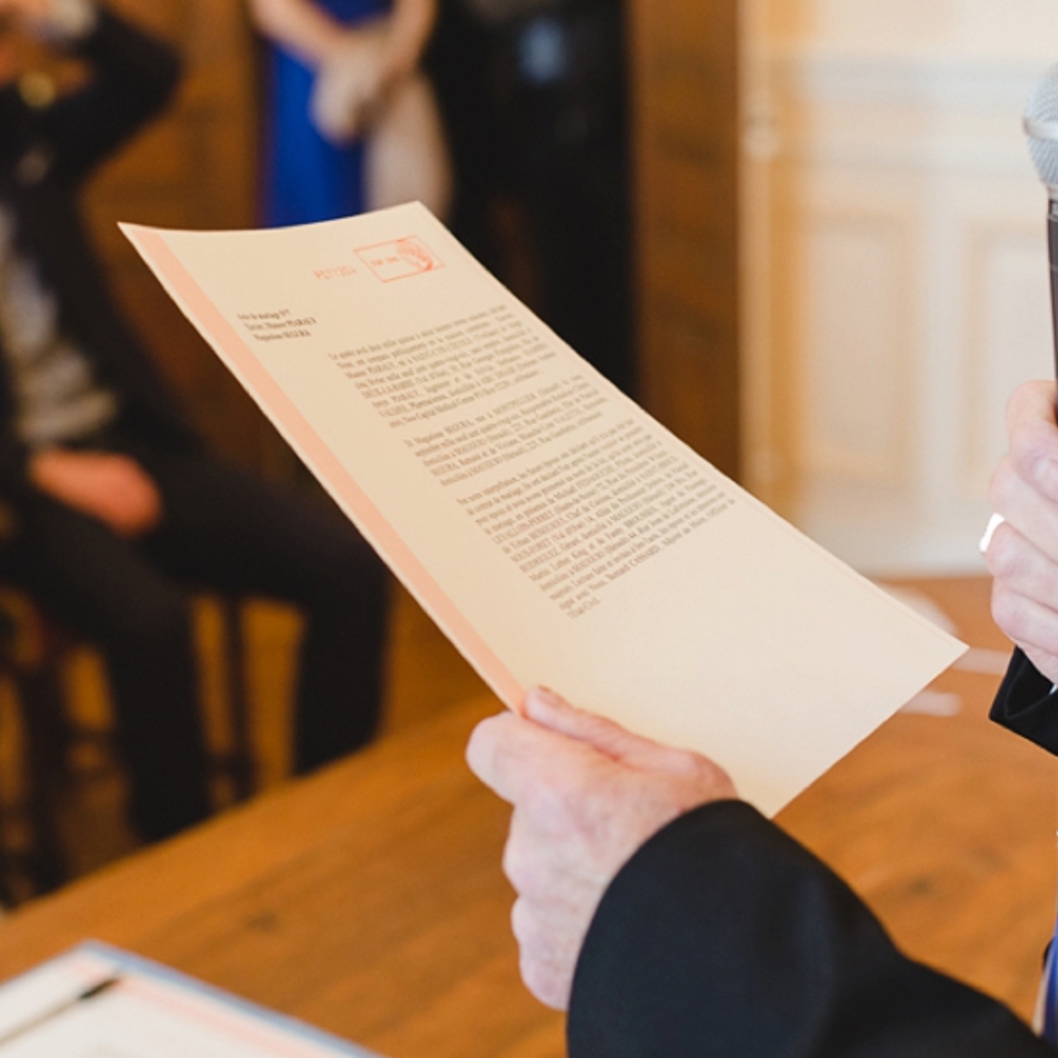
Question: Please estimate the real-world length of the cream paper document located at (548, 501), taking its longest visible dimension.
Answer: approx. 0.277 m

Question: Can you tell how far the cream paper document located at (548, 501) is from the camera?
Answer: approx. 0.729 m

